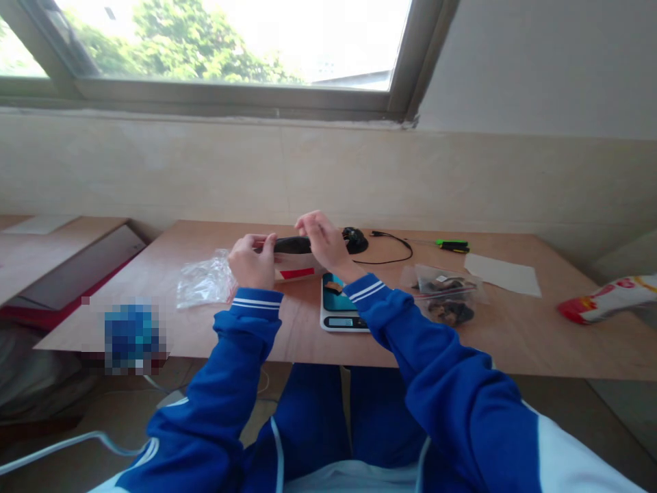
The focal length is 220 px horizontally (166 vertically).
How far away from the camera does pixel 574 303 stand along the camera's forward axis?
46.9cm

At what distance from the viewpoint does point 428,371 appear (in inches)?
9.69

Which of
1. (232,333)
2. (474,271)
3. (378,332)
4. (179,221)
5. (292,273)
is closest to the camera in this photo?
(232,333)

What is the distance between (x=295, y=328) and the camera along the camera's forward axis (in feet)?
1.453

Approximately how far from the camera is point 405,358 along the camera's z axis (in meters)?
0.280

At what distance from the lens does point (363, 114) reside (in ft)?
1.581

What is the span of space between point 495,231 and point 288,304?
2.394 ft

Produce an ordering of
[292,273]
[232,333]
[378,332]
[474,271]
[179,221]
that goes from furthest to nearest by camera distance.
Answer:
[179,221] → [474,271] → [292,273] → [378,332] → [232,333]

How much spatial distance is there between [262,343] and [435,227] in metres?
0.693

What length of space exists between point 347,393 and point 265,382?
41.0 cm

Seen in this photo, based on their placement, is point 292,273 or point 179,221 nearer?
point 292,273

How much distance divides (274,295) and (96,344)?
42.9 centimetres

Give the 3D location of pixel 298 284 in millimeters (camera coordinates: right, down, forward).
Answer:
(-72, 123, 519)

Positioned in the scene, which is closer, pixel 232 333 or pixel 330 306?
pixel 232 333

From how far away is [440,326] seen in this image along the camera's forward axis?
0.274 meters

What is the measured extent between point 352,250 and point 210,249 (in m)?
0.421

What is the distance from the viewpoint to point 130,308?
40.7 cm

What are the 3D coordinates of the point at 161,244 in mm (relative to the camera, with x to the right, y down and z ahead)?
(-501, -8, 643)

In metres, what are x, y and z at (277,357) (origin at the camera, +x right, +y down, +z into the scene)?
(-0.095, 0.270, 0.394)

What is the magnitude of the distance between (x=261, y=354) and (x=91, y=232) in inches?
30.92

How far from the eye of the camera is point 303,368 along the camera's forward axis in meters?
0.458

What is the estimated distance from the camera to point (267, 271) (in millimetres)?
310

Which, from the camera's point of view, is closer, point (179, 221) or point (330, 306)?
point (330, 306)
